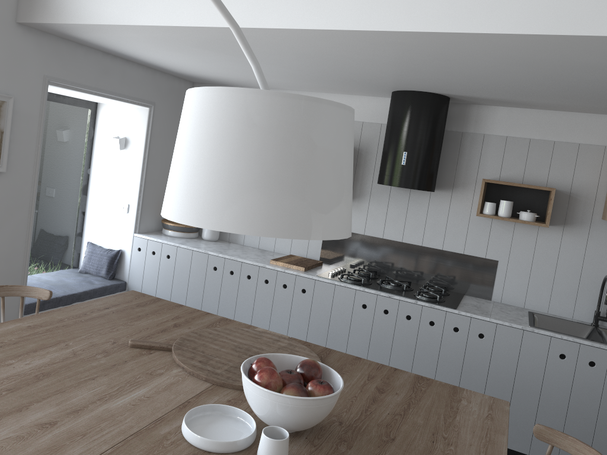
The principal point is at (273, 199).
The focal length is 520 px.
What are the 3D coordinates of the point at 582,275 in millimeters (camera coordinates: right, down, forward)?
(2106, 519, 3559)

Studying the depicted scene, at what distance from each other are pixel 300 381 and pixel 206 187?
31.8 inches

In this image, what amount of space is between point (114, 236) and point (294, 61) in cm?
237

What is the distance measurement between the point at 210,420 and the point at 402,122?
2.65m

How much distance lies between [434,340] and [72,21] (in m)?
2.97

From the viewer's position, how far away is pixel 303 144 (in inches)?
41.4

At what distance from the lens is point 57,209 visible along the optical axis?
4.46 meters

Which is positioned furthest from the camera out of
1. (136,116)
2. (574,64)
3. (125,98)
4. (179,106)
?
(179,106)

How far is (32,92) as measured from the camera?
3.37 meters

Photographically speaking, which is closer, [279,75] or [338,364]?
[338,364]

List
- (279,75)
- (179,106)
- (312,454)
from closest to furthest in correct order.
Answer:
(312,454) < (279,75) < (179,106)

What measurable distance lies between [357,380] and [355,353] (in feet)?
5.58

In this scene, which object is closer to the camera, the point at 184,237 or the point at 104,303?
the point at 104,303

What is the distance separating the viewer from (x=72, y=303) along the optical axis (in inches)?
157

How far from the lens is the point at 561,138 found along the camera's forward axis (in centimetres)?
362

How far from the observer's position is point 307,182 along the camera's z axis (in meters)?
1.06

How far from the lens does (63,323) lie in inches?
86.1

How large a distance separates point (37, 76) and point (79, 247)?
72.8 inches

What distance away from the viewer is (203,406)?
62.3 inches

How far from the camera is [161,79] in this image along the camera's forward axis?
4487 mm

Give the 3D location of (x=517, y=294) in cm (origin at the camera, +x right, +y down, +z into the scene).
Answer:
(174, 68, 373)

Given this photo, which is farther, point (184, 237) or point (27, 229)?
point (184, 237)

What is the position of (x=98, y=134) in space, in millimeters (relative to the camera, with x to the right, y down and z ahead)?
(-1556, -581, 4662)
